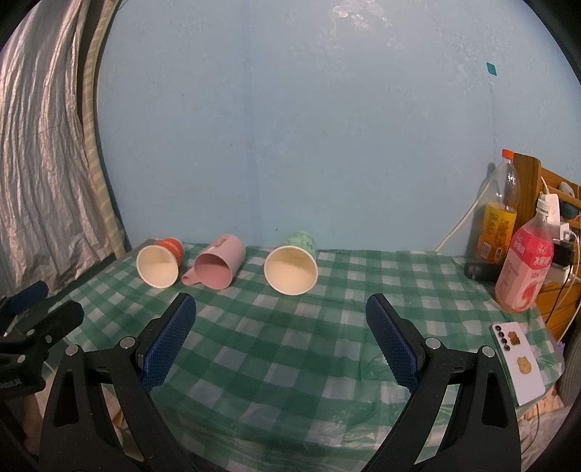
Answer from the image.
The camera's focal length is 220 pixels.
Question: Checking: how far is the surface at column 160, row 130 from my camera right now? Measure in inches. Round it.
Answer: ~19 inches

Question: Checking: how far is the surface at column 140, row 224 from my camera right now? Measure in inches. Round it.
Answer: ~24 inches

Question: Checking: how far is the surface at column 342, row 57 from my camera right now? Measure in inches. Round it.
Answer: ~13 inches

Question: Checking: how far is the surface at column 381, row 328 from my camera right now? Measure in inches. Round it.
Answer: ~4 inches

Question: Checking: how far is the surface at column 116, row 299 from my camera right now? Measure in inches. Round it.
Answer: ~13 inches

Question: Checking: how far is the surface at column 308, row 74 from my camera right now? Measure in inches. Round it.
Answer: ~14 inches

